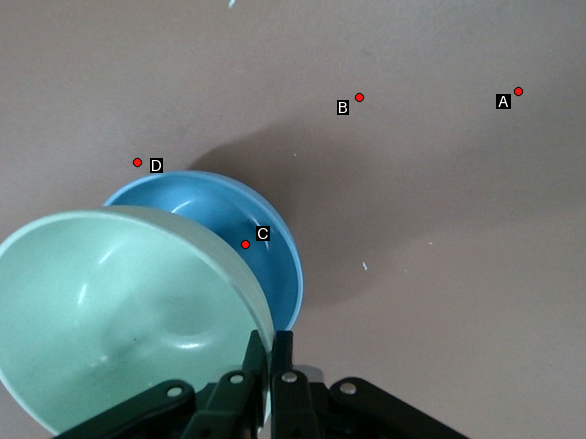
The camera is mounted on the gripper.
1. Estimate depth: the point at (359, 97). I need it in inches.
8.5
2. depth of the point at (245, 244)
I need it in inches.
9.3
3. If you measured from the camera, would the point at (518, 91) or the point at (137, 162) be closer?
point at (518, 91)
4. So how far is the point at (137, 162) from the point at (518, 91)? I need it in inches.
9.6
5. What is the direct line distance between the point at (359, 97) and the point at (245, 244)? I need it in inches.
4.6
